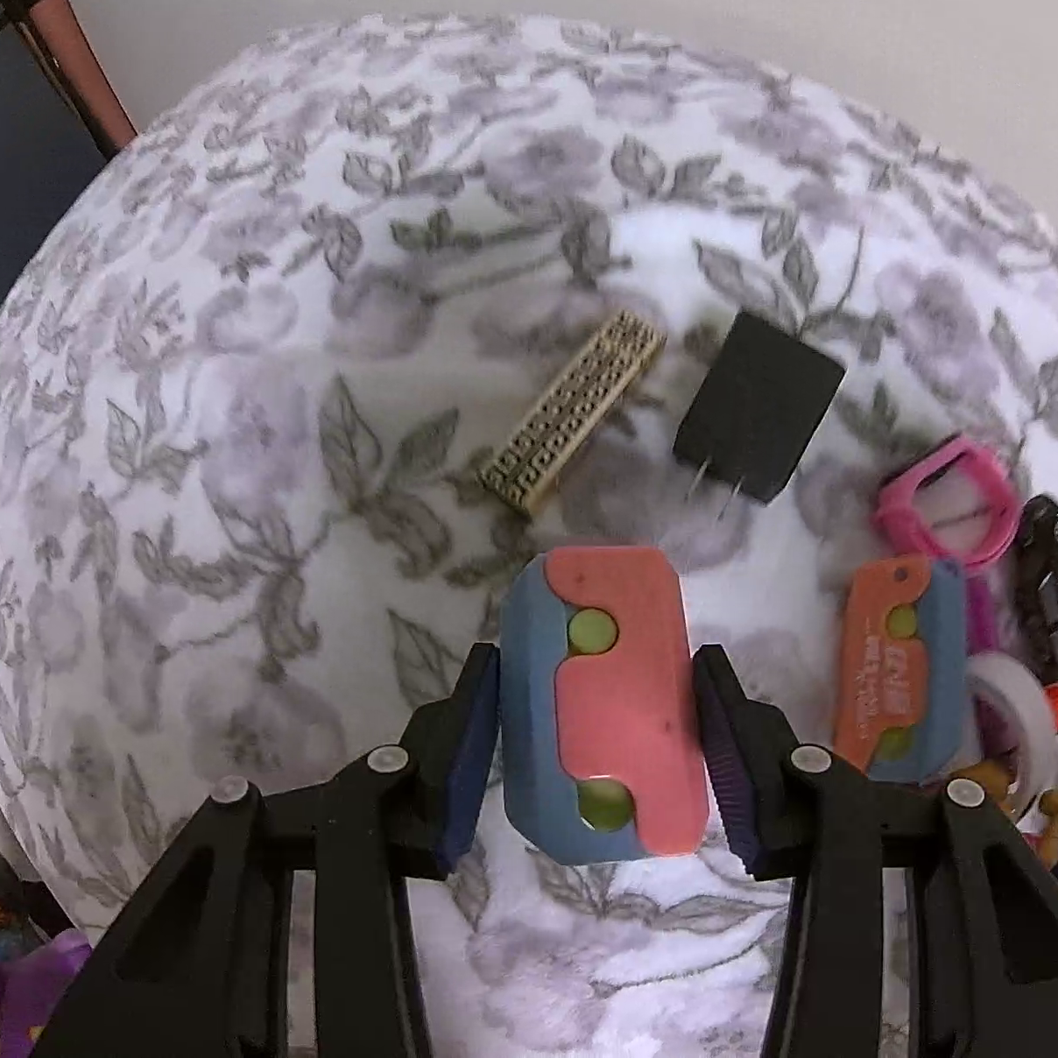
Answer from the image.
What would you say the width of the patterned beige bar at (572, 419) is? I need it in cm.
2.0 cm

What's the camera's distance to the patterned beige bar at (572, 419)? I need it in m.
0.169 m

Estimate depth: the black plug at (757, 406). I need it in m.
0.157 m

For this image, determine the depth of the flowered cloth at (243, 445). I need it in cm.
18.3 cm

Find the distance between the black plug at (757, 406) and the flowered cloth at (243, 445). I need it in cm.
19.3 cm

